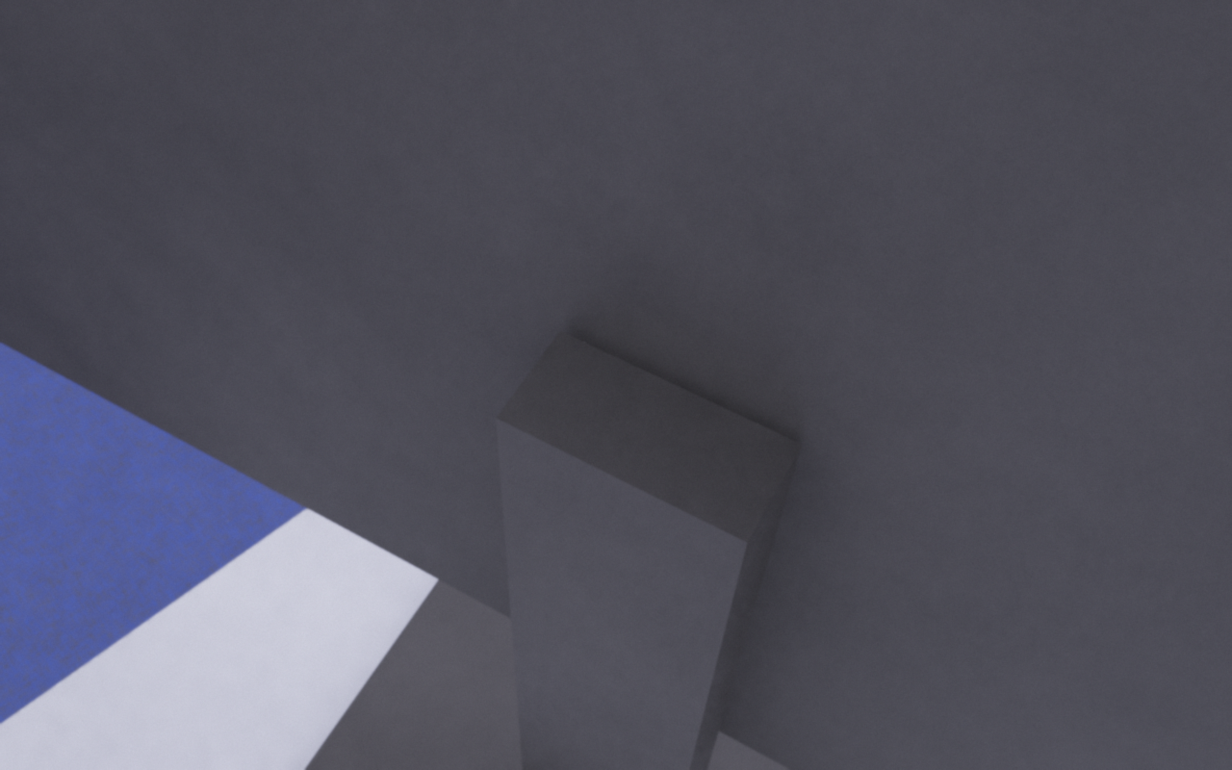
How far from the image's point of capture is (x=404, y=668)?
50.6 centimetres

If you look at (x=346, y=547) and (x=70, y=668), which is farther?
(x=70, y=668)

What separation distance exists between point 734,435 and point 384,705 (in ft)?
0.961

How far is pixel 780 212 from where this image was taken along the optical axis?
0.209 m

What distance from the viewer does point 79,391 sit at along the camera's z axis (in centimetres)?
151.5

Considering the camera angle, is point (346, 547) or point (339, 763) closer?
point (339, 763)

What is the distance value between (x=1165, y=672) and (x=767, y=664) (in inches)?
4.39

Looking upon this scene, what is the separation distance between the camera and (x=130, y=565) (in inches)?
54.69

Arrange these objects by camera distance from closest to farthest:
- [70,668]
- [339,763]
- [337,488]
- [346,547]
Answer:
[337,488]
[339,763]
[346,547]
[70,668]

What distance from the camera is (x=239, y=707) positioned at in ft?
1.655

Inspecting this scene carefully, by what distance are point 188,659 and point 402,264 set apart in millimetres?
299

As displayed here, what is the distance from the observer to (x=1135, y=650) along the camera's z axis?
9.80 inches

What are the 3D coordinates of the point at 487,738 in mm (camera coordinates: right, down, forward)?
(-49, 135, 491)

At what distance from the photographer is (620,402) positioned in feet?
0.839

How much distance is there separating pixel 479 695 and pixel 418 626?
0.039 meters

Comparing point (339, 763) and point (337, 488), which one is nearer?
point (337, 488)

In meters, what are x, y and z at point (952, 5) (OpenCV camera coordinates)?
(0.043, -0.049, 0.165)

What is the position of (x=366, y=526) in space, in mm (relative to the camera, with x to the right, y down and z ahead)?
(-80, 45, 411)

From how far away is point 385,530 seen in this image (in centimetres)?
40.5

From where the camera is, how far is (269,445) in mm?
402

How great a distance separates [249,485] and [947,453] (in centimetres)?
131.1

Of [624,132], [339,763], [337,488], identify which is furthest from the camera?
[339,763]

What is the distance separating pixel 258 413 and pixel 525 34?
212 mm
